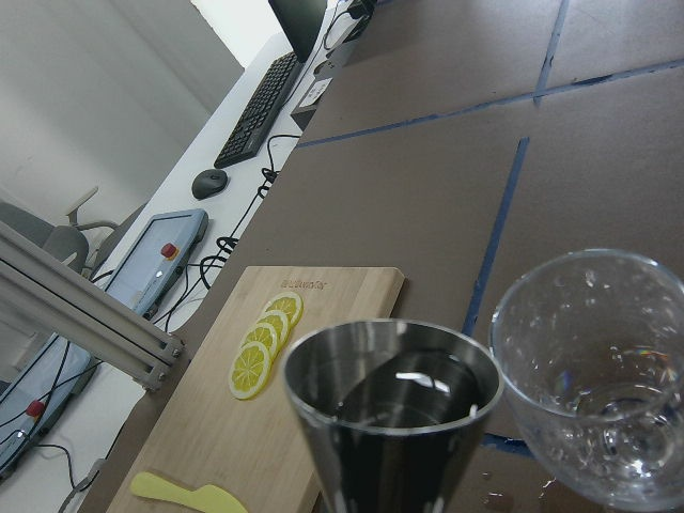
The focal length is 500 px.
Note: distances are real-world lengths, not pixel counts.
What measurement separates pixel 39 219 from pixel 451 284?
2253 mm

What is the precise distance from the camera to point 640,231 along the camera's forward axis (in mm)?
387

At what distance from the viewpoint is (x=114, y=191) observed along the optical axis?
2524 millimetres

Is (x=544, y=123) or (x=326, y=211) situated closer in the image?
(x=544, y=123)

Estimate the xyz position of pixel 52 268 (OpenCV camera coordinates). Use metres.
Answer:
(-0.302, 0.010, 0.518)

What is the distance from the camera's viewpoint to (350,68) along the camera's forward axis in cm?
89.4

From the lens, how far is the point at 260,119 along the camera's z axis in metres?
1.225

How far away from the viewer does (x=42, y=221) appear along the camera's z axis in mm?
2188

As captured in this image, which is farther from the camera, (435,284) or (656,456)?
(435,284)

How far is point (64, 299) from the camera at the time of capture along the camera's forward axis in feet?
1.739

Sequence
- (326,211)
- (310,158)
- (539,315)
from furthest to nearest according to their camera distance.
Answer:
(310,158) > (326,211) > (539,315)

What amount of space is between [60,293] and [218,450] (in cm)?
23.7

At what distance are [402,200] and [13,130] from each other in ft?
7.489

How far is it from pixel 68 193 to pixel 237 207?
5.700ft

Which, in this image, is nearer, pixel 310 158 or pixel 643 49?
pixel 643 49

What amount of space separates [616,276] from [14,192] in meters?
2.576

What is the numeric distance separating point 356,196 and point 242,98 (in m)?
0.949

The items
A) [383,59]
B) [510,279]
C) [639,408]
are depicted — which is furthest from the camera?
[383,59]

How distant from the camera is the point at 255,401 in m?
0.484

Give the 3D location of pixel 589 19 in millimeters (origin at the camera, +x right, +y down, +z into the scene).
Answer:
(294, -285, 589)

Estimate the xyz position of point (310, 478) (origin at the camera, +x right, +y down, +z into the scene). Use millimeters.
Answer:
(-26, 175, 397)

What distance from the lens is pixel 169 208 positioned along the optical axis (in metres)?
1.232

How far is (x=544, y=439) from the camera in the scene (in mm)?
166
